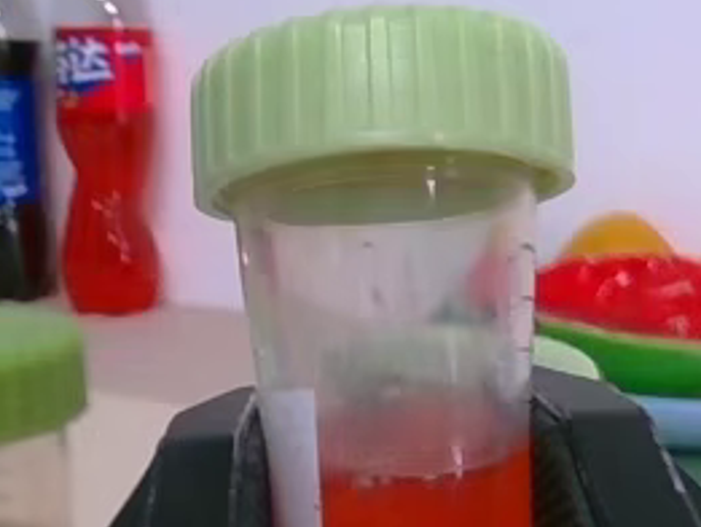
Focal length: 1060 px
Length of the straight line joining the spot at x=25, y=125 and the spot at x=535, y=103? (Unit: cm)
roughly 67.8 cm
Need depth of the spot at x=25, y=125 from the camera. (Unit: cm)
roughly 71.8 cm
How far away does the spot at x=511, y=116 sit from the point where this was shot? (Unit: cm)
roughly 8.3 cm
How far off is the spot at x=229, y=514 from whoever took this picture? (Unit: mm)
roughly 76 mm
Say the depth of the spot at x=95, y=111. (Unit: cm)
roughly 67.4 cm
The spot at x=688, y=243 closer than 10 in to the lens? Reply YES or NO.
NO
